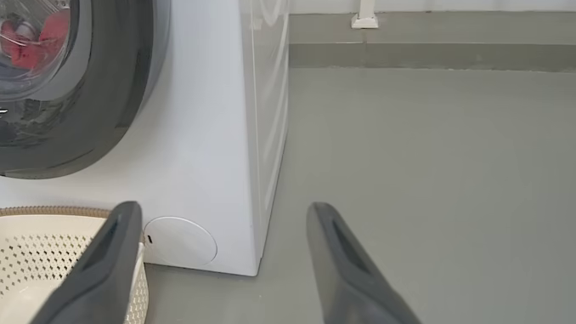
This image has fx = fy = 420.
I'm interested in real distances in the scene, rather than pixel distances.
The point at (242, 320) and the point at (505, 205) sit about 18.3 inches from each other.
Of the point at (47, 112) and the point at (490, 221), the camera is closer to the point at (47, 112).
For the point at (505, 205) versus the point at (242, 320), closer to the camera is the point at (242, 320).
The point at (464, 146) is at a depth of 34.1 inches.
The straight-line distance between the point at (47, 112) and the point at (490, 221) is 25.8 inches.
